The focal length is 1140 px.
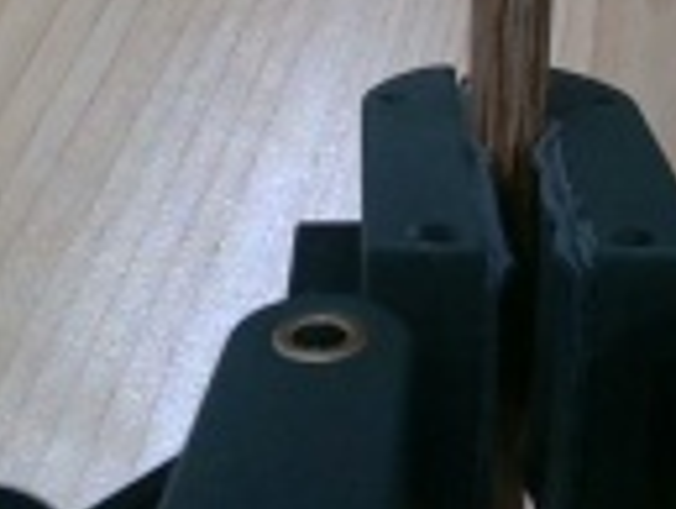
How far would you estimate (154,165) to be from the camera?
0.180 meters

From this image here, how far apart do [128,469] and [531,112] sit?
0.085 metres

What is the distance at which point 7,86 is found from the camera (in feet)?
0.624

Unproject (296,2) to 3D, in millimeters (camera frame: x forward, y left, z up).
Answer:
(196, 7, 44)

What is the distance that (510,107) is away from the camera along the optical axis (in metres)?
0.095

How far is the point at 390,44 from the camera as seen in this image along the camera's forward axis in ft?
0.621

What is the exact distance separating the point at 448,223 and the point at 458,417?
0.014m

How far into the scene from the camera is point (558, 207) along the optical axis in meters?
0.088

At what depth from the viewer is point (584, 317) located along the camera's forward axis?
8.1cm

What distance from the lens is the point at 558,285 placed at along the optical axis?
0.279 ft

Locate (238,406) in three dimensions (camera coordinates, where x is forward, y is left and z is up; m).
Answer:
(0.071, 0.006, -0.009)

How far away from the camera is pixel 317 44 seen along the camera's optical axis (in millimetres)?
190

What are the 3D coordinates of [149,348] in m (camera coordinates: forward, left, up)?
(0.164, 0.026, -0.013)

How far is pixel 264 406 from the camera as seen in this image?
7.1cm

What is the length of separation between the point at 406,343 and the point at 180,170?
0.109 m
